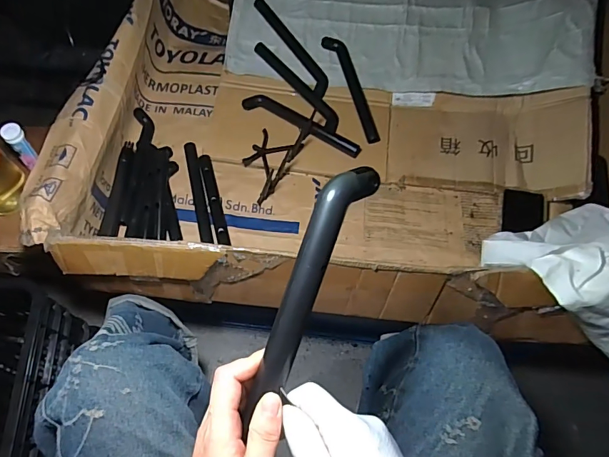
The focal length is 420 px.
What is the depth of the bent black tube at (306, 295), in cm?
30.7
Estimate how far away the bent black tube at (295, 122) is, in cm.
80.7
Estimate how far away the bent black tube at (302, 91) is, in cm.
84.3
